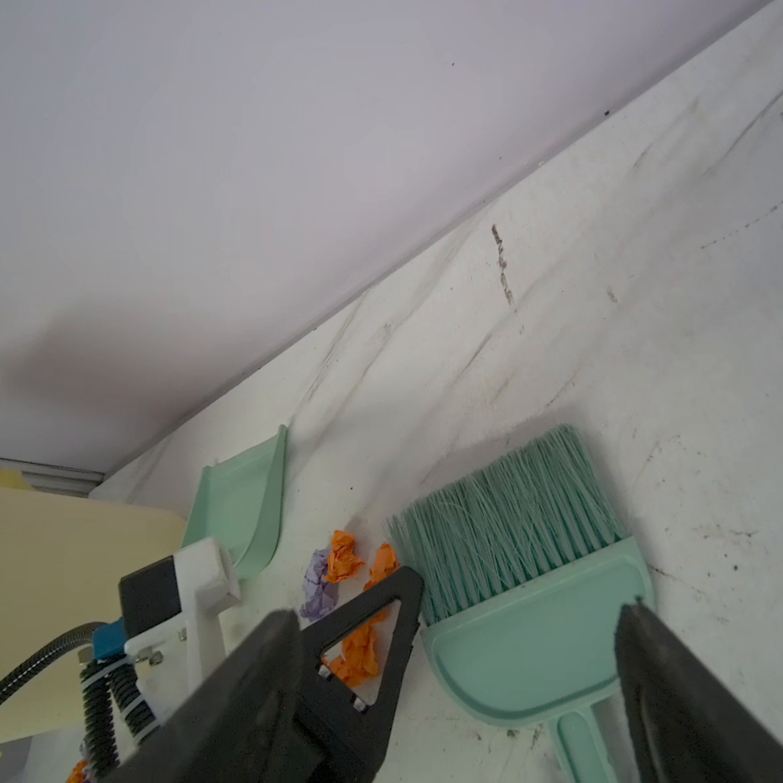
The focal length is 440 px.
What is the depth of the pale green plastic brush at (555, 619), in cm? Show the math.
Physical size ~ 12.0 cm
Endpoints: (439, 681), (647, 571)
Apparent size = sqrt((647 - 439)**2 + (681 - 571)**2) = 235 px
Depth = focal length * physical size / apparent size = 440 * 12.0 / 235 = 22.5 cm
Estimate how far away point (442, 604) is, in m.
0.243
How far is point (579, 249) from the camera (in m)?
0.287
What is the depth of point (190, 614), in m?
0.210
